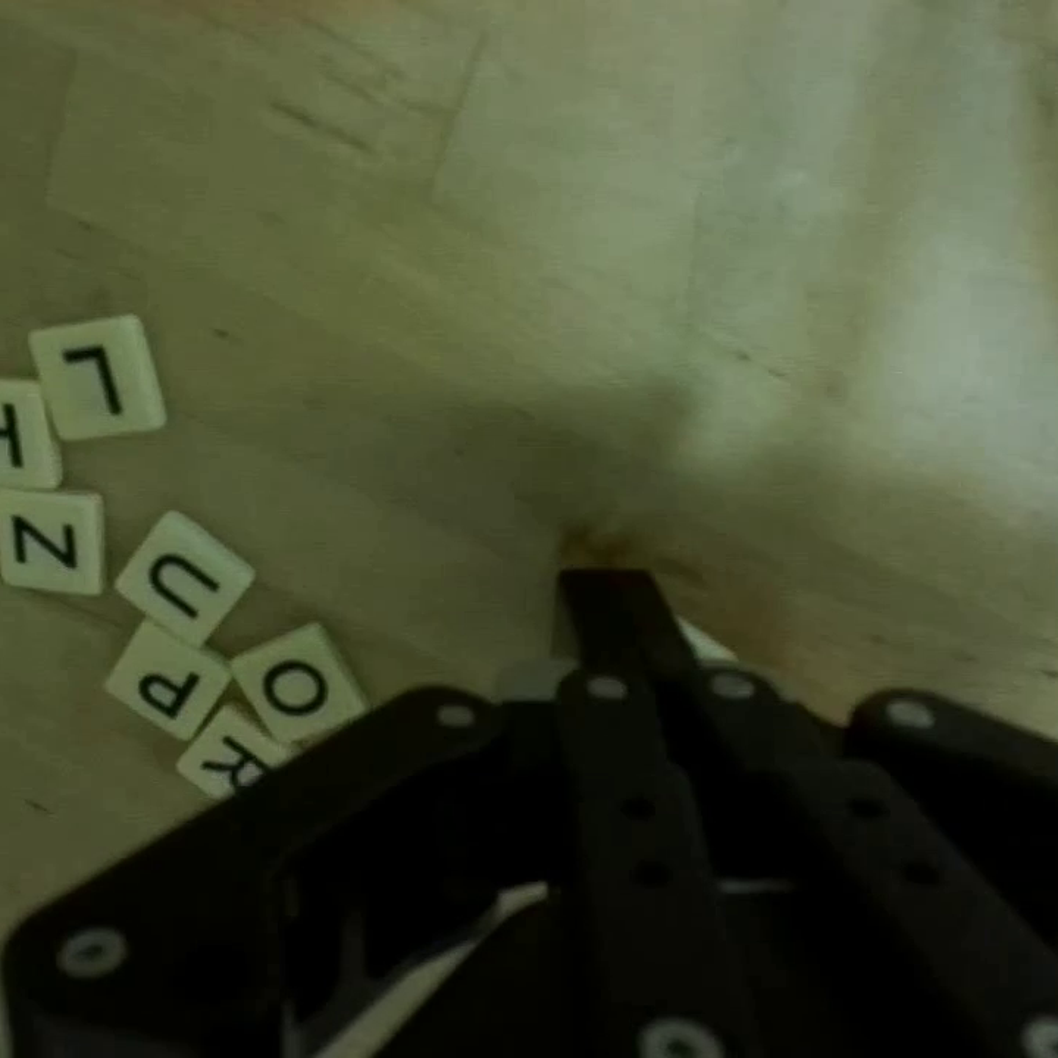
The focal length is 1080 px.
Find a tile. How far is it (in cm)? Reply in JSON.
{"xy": [93, 357], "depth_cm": 17.3}
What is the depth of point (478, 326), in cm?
16.3
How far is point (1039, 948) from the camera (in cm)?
7.7
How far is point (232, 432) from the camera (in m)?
0.177
